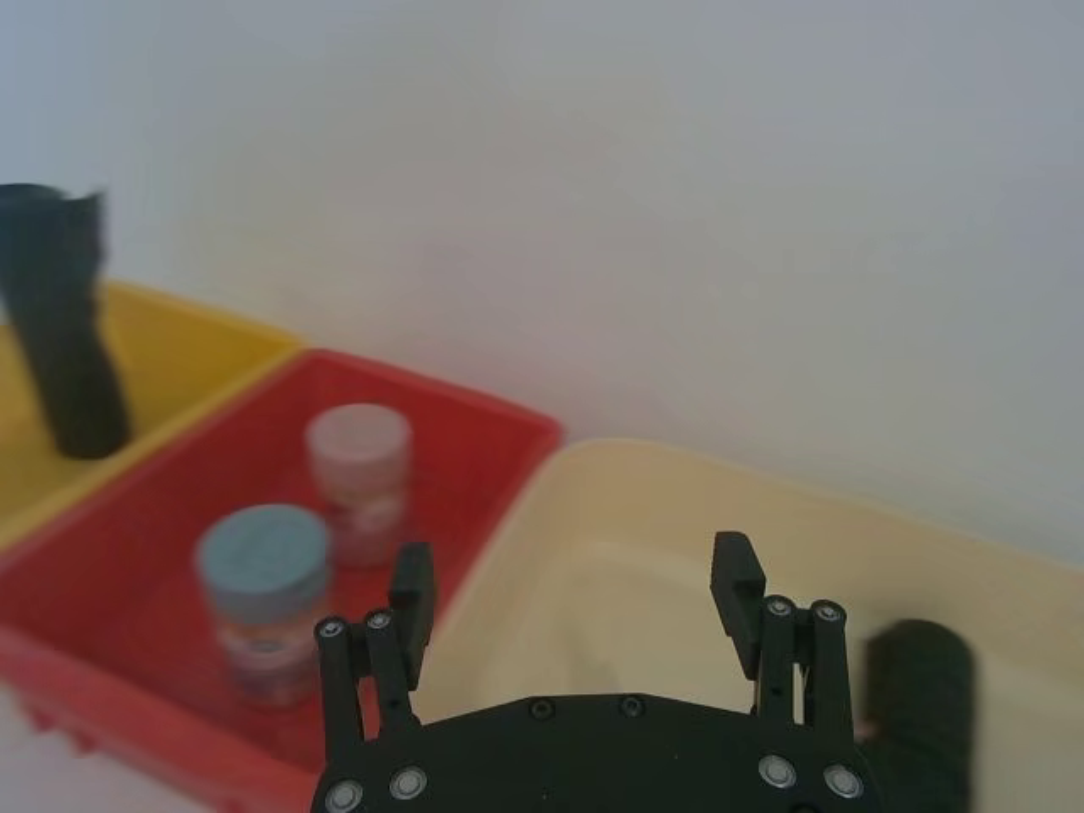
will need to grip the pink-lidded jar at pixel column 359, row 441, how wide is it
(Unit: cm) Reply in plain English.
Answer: 4.7 centimeters wide.
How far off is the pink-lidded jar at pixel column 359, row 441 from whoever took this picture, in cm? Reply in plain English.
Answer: The depth is 34.1 centimeters.
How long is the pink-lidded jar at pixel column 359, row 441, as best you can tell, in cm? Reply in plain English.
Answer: Best guess, 9.0 centimeters.
